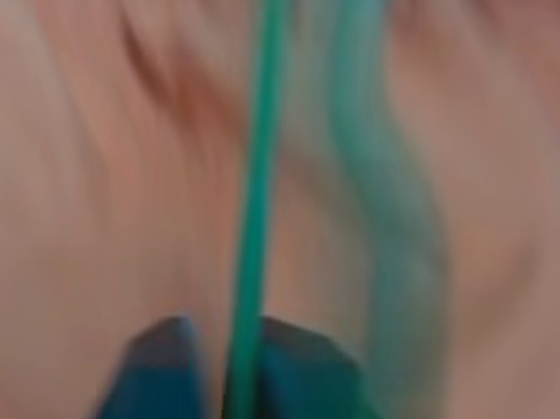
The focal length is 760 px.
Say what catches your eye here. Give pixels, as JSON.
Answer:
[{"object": "wire hanger", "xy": [258, 137]}]

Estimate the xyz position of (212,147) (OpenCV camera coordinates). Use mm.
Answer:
(-16, -14, 178)

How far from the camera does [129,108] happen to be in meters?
0.184

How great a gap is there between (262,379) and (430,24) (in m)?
0.151

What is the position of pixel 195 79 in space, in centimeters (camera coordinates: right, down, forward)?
(-2.0, -3.1, 18.4)

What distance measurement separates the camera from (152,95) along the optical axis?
18.6 centimetres

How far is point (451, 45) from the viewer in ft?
0.689

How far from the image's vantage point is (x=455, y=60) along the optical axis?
0.208 meters

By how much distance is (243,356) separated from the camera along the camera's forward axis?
113 mm

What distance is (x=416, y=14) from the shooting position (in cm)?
21.0

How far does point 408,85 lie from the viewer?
0.198 m

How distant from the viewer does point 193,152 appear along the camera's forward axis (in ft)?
0.581
